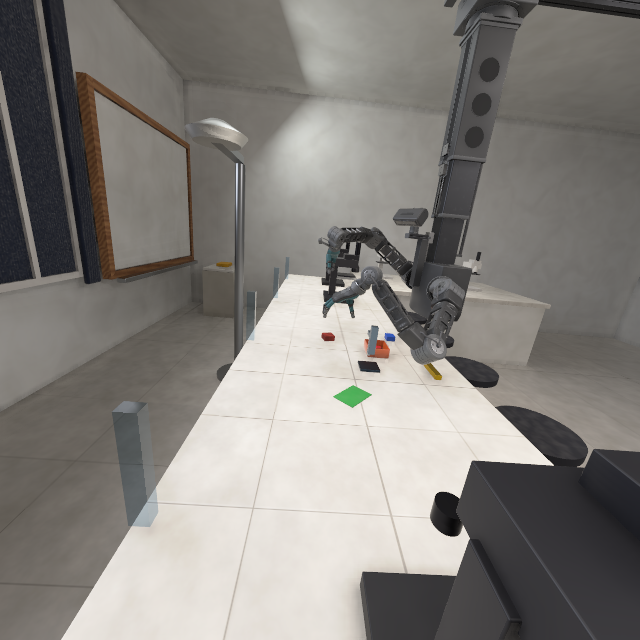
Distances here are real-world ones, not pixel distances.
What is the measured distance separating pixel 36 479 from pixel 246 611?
5.954 ft

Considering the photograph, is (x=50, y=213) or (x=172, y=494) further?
(x=50, y=213)

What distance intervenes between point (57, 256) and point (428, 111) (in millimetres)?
4948

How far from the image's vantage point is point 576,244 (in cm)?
487.1

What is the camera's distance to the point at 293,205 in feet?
15.127

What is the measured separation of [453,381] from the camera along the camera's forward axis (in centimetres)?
126.1

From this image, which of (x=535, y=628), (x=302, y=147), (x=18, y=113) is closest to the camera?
(x=535, y=628)

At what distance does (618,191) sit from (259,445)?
6.787m

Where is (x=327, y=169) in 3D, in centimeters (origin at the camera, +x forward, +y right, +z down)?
(446.2, 11.8, -236.5)

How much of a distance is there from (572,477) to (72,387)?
309.0 centimetres

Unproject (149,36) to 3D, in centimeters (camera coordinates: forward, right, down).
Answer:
(317.5, -190.7, -317.0)

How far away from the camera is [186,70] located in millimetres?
3827

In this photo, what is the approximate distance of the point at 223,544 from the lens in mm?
535

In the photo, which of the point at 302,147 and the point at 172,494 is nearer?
the point at 172,494

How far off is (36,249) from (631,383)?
20.128ft

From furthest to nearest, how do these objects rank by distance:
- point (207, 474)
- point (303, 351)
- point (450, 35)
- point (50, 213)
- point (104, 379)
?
point (450, 35)
point (104, 379)
point (50, 213)
point (303, 351)
point (207, 474)

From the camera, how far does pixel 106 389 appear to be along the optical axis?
7.698ft

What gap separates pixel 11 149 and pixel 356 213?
153.44 inches

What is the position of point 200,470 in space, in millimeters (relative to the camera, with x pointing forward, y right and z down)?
(687, -289, 364)

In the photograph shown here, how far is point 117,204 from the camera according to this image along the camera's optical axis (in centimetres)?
274.1

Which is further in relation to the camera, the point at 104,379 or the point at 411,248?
the point at 411,248

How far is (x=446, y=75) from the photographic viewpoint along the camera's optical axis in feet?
11.009

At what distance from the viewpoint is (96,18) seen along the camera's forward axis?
8.225 feet
